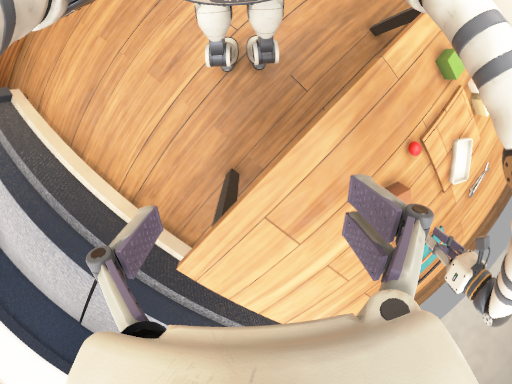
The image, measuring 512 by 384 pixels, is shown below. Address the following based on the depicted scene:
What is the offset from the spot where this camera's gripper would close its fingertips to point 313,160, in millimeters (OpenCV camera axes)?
(120, -78, 295)

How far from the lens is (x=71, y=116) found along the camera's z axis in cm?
101.5

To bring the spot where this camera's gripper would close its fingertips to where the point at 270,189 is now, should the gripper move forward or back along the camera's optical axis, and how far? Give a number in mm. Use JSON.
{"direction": "forward", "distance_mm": 316}

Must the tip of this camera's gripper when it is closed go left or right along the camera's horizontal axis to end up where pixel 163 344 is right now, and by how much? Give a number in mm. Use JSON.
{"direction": "left", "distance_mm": 17}

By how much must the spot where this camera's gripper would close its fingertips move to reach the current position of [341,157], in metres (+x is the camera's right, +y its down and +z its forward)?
(0.183, -0.086, 0.294)

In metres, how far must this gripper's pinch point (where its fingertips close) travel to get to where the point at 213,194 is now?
1.189

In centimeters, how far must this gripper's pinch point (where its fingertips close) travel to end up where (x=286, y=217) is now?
35.4

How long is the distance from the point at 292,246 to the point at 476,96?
71.5 cm

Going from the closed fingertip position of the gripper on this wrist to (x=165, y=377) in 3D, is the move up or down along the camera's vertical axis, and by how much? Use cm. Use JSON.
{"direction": "down", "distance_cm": 1.8}

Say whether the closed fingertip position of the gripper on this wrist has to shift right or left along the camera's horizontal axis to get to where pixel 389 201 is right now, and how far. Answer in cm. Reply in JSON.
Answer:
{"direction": "right", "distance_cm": 6.4}

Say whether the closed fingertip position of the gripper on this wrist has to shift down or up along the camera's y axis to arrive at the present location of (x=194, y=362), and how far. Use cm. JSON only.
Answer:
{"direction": "down", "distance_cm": 1.6}

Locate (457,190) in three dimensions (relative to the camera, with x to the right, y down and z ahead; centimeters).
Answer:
(65.5, -0.5, 47.5)

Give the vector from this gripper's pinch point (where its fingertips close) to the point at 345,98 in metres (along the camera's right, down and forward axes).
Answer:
(0.181, -0.201, 0.245)

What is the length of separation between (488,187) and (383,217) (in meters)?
0.946

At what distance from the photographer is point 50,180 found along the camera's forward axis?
0.822m

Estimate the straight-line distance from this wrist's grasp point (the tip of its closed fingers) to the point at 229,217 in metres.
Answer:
0.346

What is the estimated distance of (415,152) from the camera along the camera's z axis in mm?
392

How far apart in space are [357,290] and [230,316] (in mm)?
896

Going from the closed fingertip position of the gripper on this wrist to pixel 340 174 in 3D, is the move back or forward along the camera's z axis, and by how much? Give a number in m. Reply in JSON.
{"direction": "forward", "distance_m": 0.309}

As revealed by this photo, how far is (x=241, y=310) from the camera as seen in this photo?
129.7cm
